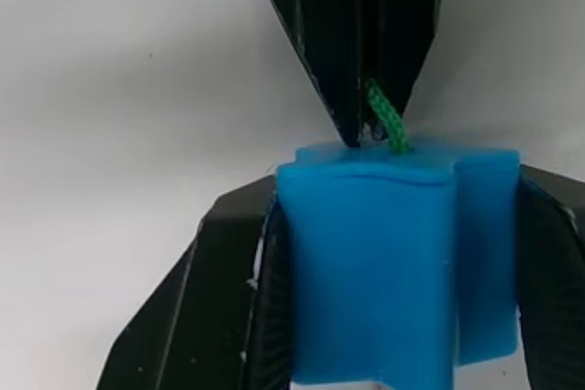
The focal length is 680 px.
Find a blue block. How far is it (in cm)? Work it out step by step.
Pixel: (404, 255)
Endpoints: (295, 274), (514, 274)
Apparent size = 514 - 295 = 219 px
Physical size ~ 2.8 cm
Distance = focal length * physical size / apparent size = 680 * 2.8 / 219 = 8.7 cm
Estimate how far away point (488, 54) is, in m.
0.106
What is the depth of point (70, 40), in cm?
10.4
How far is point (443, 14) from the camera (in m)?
0.105
